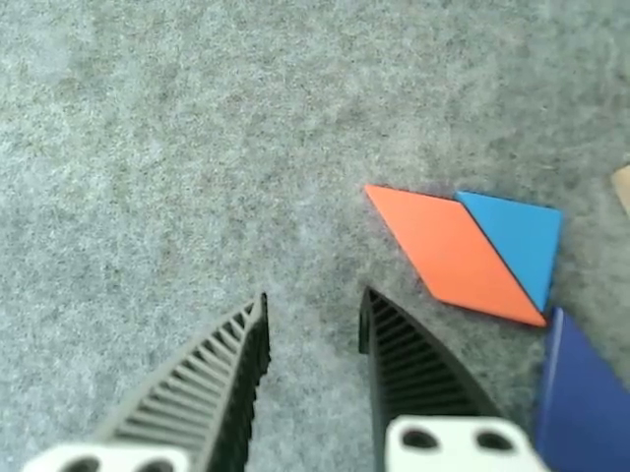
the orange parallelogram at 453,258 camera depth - 14.8 centimetres
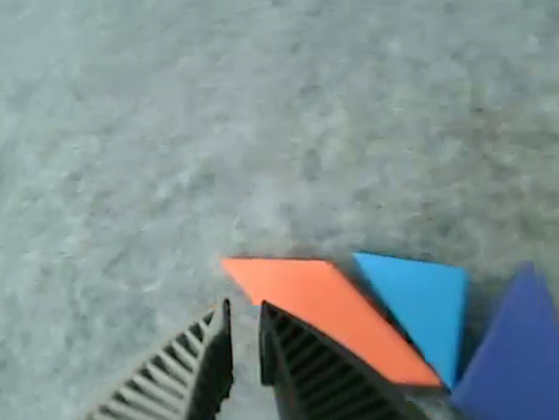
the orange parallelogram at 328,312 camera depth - 15.6 centimetres
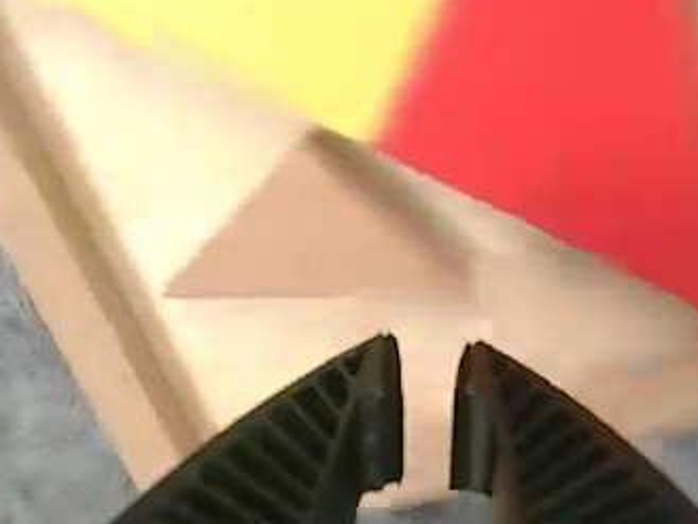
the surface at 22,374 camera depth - 17.2 centimetres
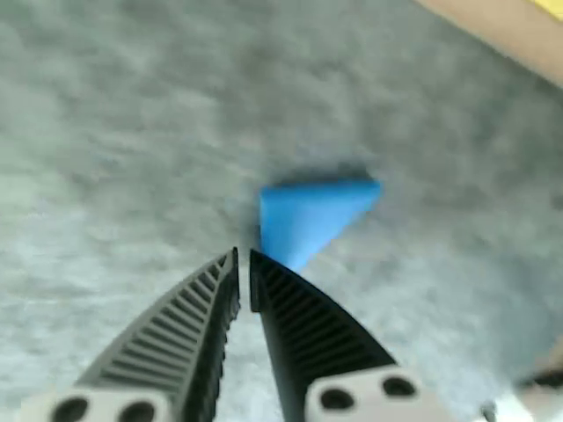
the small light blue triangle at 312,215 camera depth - 11.6 centimetres
